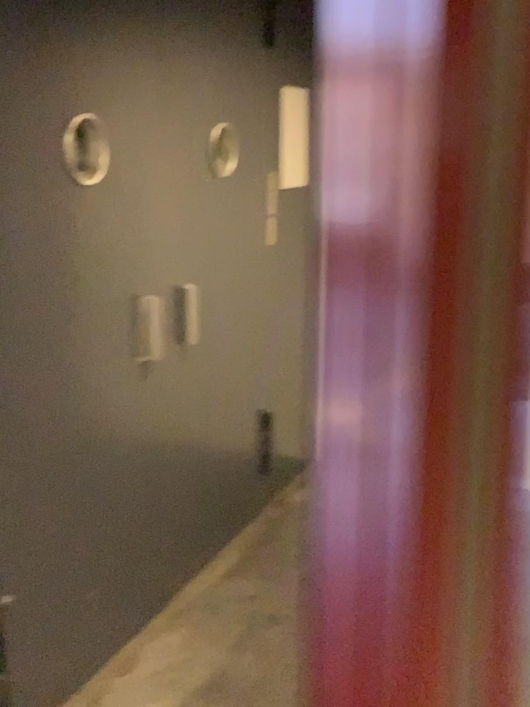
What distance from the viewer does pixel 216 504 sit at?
374cm

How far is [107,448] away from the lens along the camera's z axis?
2914mm

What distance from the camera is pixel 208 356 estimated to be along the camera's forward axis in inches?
140

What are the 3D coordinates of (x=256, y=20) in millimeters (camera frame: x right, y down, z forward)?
(-34, -1293, 3605)

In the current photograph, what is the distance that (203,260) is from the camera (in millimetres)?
3422

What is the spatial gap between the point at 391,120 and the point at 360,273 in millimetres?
47

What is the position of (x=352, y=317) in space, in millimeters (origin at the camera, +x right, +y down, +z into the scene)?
(27, -11, 294)

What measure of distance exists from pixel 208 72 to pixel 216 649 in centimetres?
195

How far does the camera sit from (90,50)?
260 cm

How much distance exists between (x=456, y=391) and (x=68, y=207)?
2.39 meters

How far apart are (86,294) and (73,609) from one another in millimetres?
917

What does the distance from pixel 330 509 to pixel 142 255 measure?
2722 mm

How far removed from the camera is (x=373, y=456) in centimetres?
31

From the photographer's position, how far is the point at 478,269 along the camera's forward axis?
0.96ft

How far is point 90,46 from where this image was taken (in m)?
2.60

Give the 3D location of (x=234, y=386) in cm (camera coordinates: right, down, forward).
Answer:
(-12, 13, 380)

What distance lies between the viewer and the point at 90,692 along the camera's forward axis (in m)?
2.81
